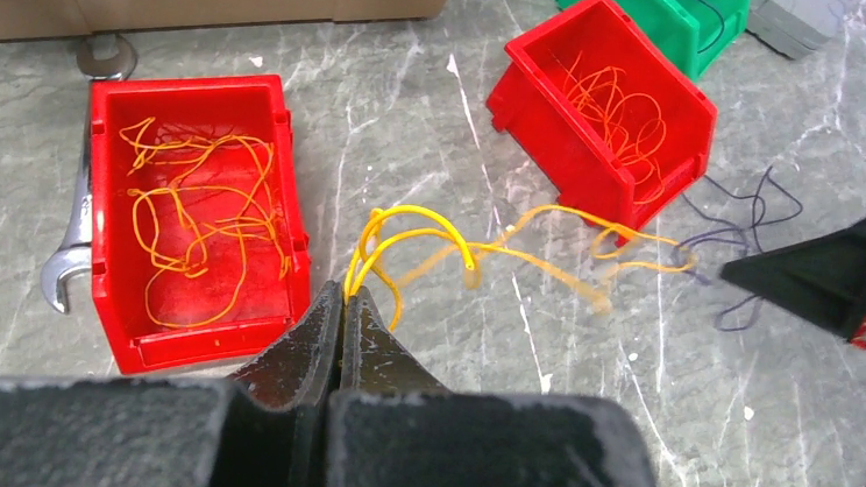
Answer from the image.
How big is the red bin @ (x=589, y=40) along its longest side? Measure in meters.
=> 0.186 m
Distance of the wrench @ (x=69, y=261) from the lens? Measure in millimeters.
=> 346 mm
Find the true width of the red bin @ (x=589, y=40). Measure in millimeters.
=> 130 mm
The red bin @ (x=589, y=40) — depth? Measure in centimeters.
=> 44.2 cm
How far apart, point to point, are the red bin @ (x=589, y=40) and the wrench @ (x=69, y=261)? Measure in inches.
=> 18.0 in
